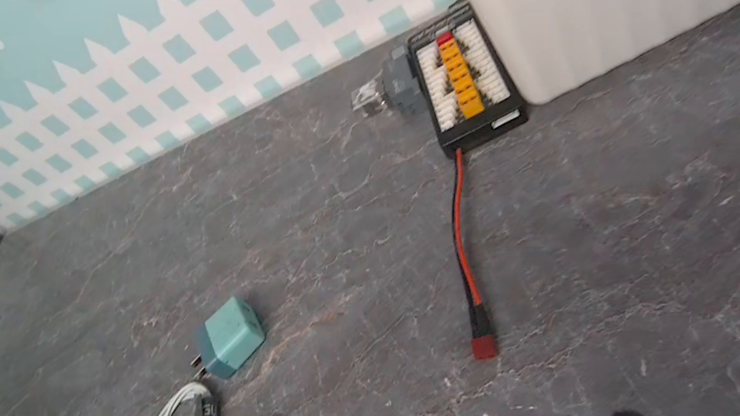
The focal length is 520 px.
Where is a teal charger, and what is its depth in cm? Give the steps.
Position in the image: (229, 338)
Edge pixels: (207, 320), (247, 360)
Span in the image = √((247 − 207)² + (360 − 320)²) = 57 px
True span ≈ 4.5 cm
Distance = focal length × true span ÷ span in the image = 520 × 4.5 ÷ 57 = 41.1 cm
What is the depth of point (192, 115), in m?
0.70
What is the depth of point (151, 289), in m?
0.54
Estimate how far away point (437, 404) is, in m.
0.31
